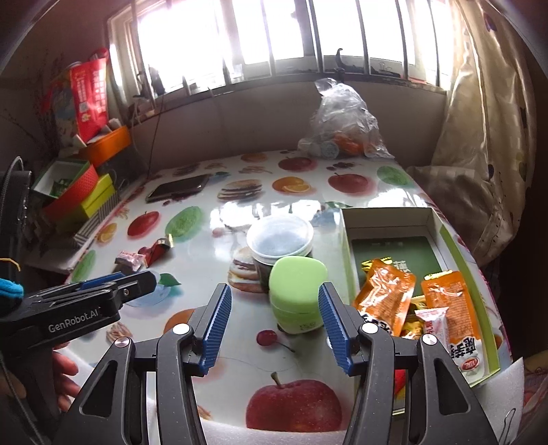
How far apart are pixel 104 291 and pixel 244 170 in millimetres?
451

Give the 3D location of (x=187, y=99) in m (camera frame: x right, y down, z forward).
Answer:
(-0.271, -0.426, 0.532)

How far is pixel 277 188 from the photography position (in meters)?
0.408

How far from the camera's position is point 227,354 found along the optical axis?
18.3 cm

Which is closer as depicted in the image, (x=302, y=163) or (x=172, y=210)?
(x=172, y=210)

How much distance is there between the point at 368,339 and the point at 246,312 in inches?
6.68

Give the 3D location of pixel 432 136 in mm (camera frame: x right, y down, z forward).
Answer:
(539, -326, 506)

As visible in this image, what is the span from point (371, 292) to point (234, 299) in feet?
0.487

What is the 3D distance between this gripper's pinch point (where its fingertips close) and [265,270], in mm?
88

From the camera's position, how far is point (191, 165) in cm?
61.0

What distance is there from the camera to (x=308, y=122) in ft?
1.812

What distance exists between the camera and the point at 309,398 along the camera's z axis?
0.141 metres

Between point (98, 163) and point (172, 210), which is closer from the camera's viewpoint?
point (172, 210)

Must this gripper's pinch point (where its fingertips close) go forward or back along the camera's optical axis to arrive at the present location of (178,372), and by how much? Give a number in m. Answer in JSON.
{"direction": "back", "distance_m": 0.077}

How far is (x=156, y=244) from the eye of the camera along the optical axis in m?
0.303

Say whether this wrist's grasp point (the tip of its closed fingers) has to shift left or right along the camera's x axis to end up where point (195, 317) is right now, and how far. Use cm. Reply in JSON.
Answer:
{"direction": "left", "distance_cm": 3.6}

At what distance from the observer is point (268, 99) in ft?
1.719

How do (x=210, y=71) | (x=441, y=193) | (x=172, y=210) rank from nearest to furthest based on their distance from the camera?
1. (x=172, y=210)
2. (x=441, y=193)
3. (x=210, y=71)

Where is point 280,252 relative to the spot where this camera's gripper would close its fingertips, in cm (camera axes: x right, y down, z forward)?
(0.6, -1.9, 6.9)

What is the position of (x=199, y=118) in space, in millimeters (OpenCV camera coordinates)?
(-232, -360, 565)

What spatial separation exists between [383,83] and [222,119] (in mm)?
509

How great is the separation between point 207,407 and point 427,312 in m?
0.221

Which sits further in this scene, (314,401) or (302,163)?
(302,163)

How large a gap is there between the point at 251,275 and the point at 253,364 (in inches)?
4.38

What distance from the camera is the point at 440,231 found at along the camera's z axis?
0.729 ft

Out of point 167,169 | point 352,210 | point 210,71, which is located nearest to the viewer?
point 352,210

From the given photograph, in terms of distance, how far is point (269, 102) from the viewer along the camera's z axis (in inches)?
20.82
